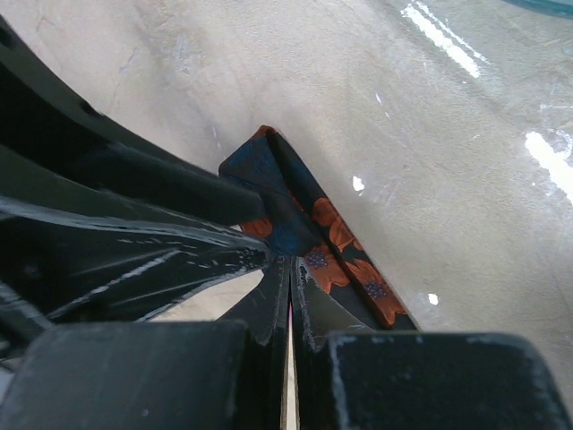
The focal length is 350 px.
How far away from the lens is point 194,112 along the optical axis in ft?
0.762

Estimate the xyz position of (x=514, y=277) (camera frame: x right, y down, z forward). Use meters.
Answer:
(0.101, 0.026, 0.160)

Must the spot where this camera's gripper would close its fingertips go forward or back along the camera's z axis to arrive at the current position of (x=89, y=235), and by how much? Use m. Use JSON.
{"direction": "back", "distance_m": 0.037}

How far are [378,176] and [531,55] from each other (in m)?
0.081

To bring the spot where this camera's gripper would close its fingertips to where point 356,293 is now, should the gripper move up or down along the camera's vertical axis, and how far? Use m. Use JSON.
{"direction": "down", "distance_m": 0.021}

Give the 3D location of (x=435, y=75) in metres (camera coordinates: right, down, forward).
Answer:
(0.066, -0.067, 0.163)

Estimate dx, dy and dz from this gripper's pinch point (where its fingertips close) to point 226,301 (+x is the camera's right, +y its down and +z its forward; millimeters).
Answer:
(-46, 38, 95)

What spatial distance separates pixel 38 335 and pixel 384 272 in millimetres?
153

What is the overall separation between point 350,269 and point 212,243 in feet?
0.278

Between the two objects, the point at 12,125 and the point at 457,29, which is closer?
the point at 12,125

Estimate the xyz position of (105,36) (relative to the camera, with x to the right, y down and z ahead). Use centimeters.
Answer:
(-14.2, -13.8, 26.1)

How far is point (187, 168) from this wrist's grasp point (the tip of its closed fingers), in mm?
57

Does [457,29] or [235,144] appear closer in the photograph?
[457,29]

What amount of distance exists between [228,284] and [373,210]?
0.114 meters

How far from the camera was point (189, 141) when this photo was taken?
23.8cm

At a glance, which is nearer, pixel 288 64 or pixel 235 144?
pixel 288 64

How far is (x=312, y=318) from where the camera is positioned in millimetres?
83

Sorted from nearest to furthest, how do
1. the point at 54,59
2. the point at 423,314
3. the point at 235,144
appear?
the point at 423,314 < the point at 235,144 < the point at 54,59

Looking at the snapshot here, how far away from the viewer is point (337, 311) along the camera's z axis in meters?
0.089

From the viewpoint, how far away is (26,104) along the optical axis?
11.3 centimetres

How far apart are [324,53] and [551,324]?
17.0cm

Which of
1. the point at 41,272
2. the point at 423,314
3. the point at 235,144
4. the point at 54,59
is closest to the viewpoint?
the point at 41,272

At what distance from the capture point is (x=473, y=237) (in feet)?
0.543

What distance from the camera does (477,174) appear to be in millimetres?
161

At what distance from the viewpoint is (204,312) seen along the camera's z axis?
0.257m

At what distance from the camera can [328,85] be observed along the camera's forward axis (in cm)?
18.7

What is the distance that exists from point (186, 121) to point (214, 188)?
0.118 meters
